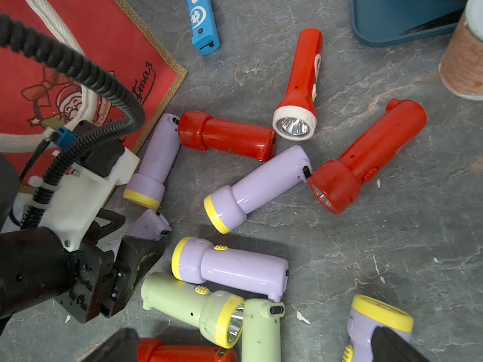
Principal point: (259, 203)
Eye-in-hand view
Quick one: the green flashlight relative to the gripper fingertips, in millimetres, axes x right, y down, z forward? (2, 79, 121)
